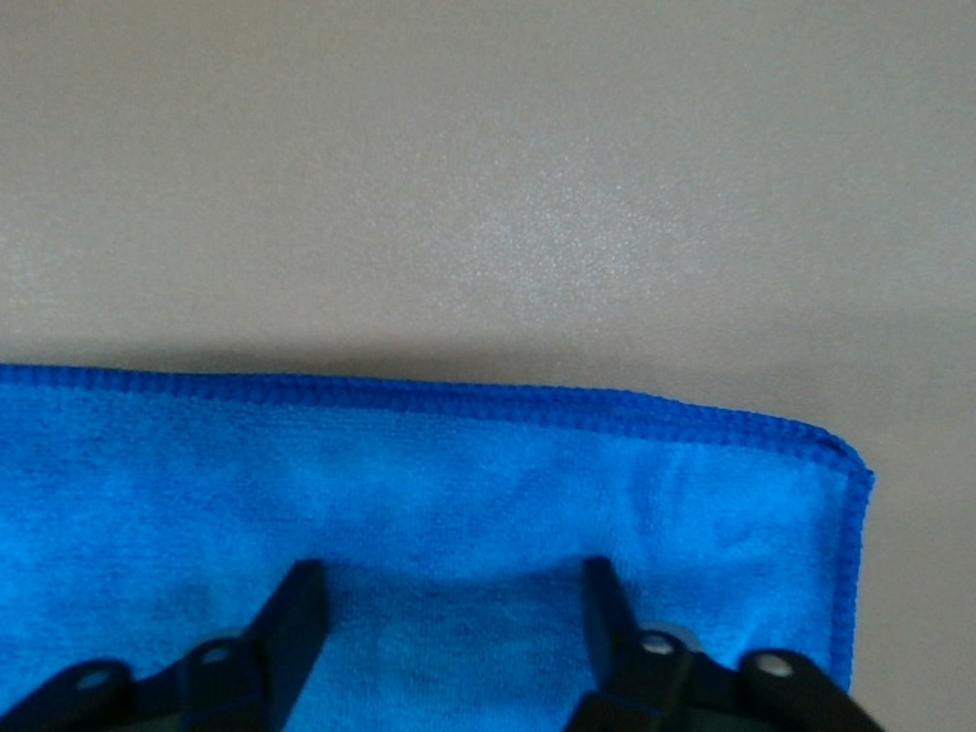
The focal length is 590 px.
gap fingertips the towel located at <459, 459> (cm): 4
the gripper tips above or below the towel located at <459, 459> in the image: below
